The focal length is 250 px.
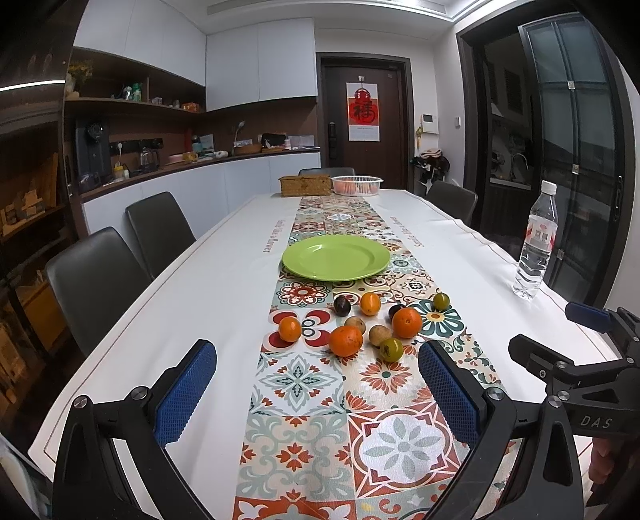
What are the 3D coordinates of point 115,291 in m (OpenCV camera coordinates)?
(-0.689, 0.066, 0.633)

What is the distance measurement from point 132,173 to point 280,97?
4.375 ft

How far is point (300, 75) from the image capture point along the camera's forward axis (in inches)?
63.16

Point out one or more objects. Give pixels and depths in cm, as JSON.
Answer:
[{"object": "orange", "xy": [407, 322], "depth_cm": 28.7}]

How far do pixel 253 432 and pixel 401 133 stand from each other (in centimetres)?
281.9

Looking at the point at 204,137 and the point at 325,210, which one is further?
the point at 204,137

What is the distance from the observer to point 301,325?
0.343m

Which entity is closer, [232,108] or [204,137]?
[232,108]

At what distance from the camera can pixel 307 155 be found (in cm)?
198.4

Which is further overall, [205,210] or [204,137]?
[204,137]

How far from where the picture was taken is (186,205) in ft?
4.554

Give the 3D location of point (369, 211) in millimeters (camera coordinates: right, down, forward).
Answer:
(196, -223, 883)

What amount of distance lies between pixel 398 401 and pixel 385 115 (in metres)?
2.732

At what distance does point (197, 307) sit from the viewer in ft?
1.270

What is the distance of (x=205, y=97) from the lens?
5.464 ft

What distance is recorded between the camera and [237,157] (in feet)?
6.470

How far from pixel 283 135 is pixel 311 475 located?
2.451 meters

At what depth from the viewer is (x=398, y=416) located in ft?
0.671
